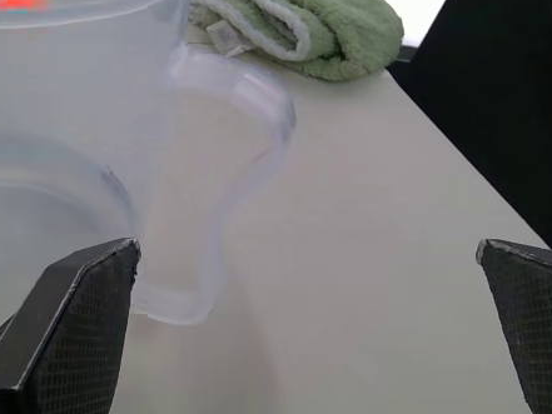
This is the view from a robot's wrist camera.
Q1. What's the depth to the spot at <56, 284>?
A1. 67 mm

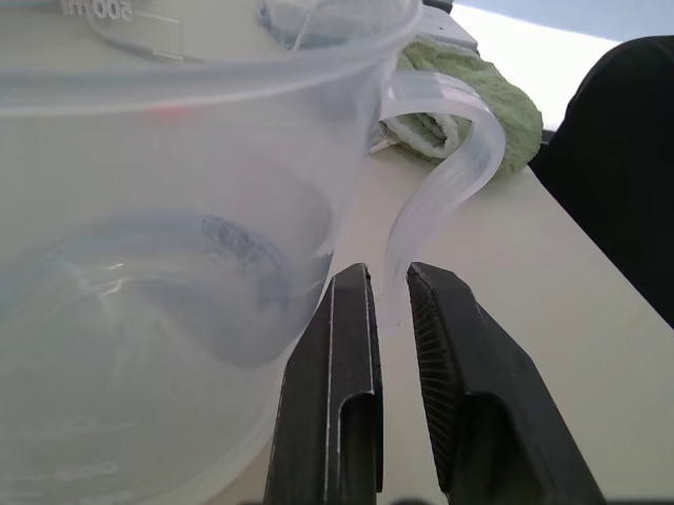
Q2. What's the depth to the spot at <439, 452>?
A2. 66 mm

